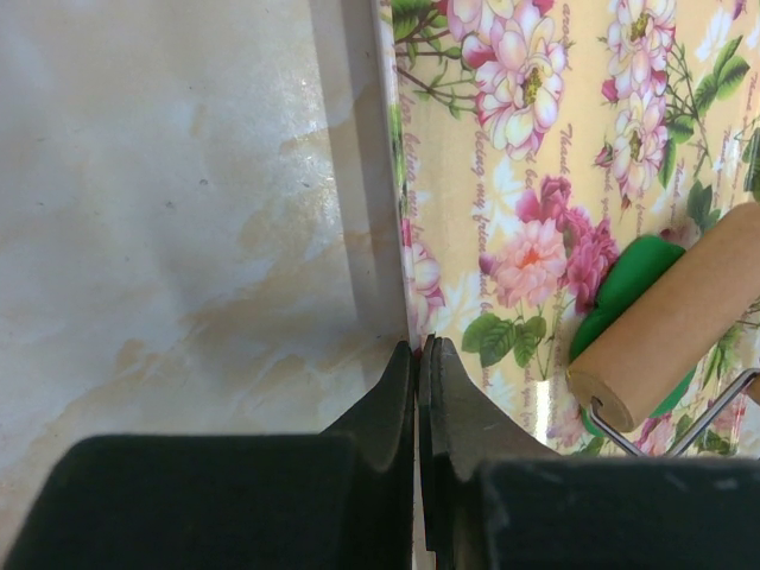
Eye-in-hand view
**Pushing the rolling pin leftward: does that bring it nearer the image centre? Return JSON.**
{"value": "yes"}

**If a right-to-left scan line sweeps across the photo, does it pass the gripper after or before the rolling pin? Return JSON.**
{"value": "after"}

